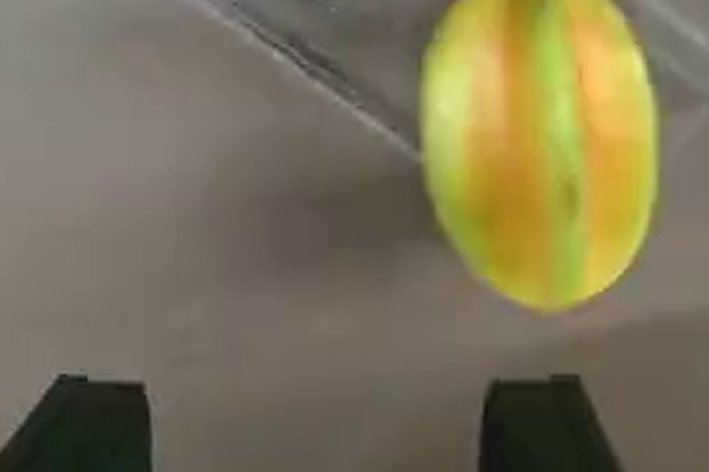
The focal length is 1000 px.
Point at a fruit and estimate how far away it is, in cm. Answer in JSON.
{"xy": [540, 99], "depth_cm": 28.2}
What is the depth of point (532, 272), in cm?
29.7
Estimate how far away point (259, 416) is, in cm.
38.9
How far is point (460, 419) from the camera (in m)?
0.398
